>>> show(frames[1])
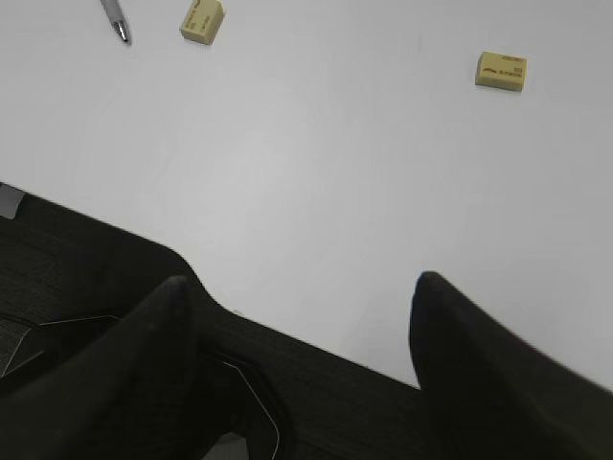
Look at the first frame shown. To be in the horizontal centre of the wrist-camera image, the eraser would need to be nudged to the left.
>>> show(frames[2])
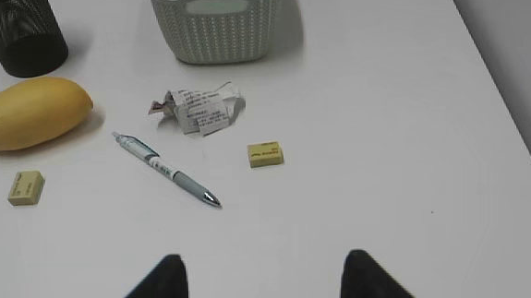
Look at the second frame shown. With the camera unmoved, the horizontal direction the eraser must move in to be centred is right.
